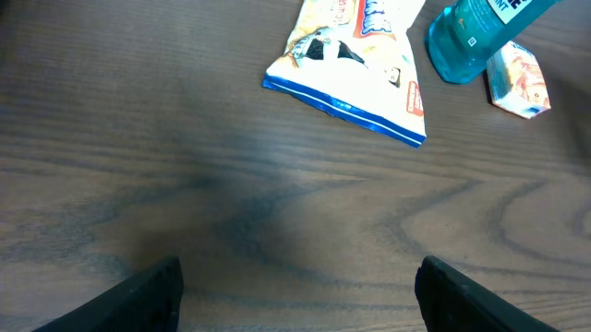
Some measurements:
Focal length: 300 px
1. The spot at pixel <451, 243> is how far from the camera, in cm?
About 22.7 cm from the camera.
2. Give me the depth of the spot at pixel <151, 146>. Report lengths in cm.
19.2 cm.
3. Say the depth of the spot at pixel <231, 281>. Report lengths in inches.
About 6.9 in from the camera.
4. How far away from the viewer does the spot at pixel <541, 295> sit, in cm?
The depth is 23.1 cm.
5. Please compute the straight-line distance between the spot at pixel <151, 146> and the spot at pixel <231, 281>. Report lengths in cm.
I get 9.9 cm.
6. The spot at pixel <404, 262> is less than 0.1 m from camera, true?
no
